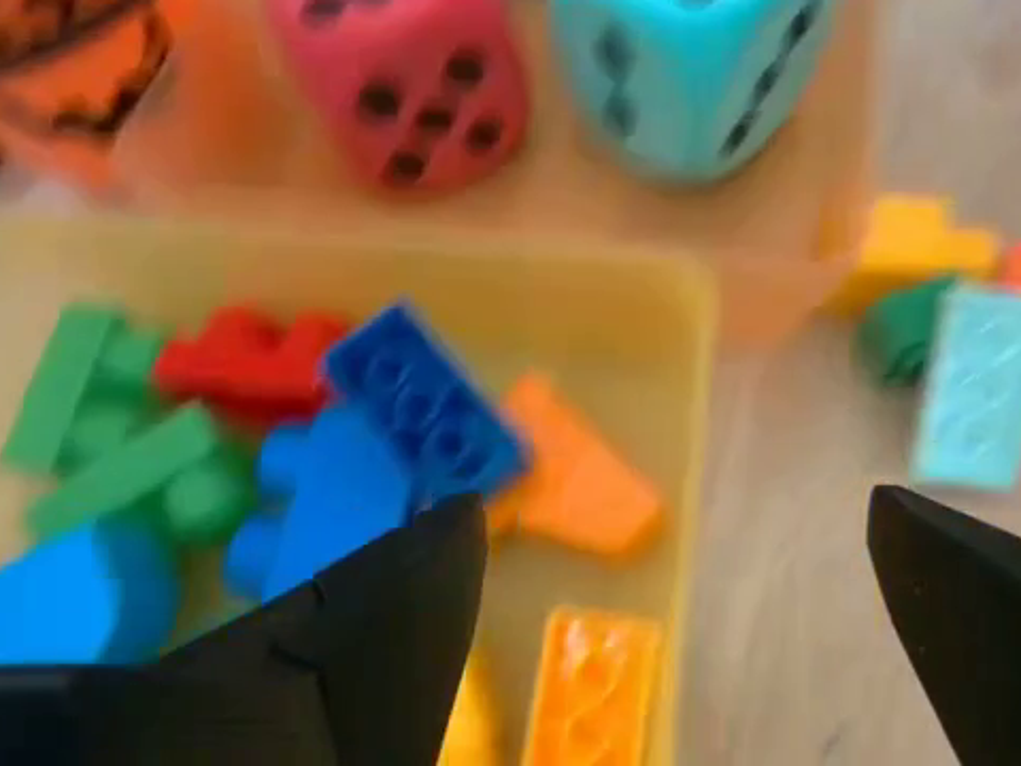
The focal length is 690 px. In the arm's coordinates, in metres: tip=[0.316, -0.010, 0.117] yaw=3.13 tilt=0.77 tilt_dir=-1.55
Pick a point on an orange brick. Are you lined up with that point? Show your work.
Orange brick: at (600, 686)
Where the gripper would land if lowered straight down: (655, 608)
Gap right in the picture ≈ -0.017 m
Gap up in the picture ≈ -0.023 m
Picture right, in the arm's axes = (cos(yaw), sin(yaw)) = (cos(3.13), sin(3.13)) = (-1.000, 0.012)
Picture up, in the arm's axes = (-sin(yaw), cos(yaw)) = (-0.012, -1.000)
Move = gap right * picture right + gap up * picture up = -0.017 * (-1.000, 0.012) + (-0.023) * (-0.012, -1.000) = (0.017, 0.023) m
Target = tip + move = (0.316, -0.010) + (0.017, 0.023) = (0.333, 0.013) m
Length of the move = sqrt(0.017^2 + 0.023^2) = 0.029 m
Lined up (within 0.02 m)? 0.029 >= 0.02, so no
